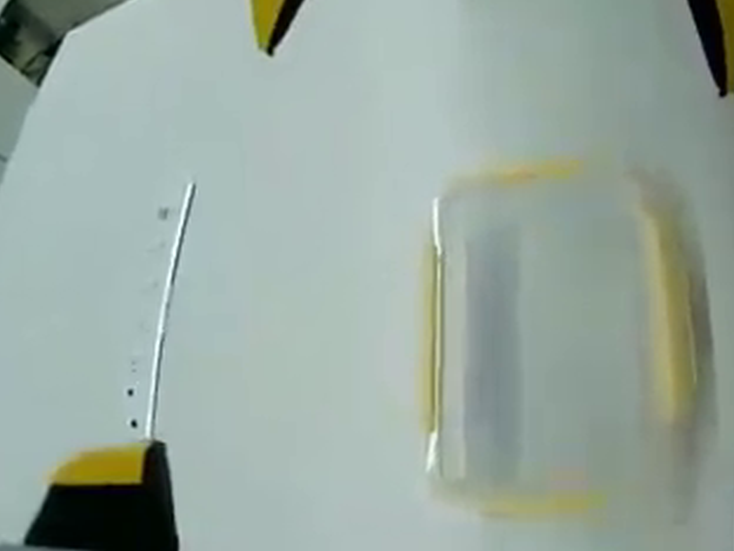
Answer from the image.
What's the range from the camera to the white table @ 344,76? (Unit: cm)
49.3

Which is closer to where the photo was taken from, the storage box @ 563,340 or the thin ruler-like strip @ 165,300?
storage box

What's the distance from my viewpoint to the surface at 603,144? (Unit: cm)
36.0

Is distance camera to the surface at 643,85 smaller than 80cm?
Yes.

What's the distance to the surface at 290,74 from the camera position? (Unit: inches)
20.7

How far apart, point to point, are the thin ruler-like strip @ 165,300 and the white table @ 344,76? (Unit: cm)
30.2

